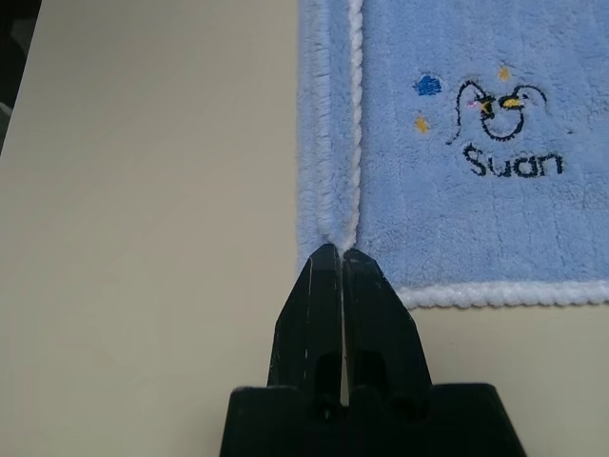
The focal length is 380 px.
Q: Based on this photo, what's the distance between the spot at pixel (x=164, y=176) and the embroidered motif at (x=500, y=125)? Round it.
A: roughly 13 cm
Q: Based on this photo, what's the distance between the spot at pixel (x=241, y=295) and the spot at pixel (x=529, y=369)? Round it.
A: roughly 11 cm
Q: Based on this photo, what's the distance between the spot at pixel (x=286, y=44) and the spot at pixel (x=296, y=404)? Round it.
A: roughly 15 cm
Q: Based on this photo, what's the distance between the spot at pixel (x=118, y=426) and the spot at pixel (x=65, y=64)? Round it.
A: roughly 14 cm
Q: the embroidered motif at (x=500, y=125) further than 20 cm from cam
(yes/no)
A: no
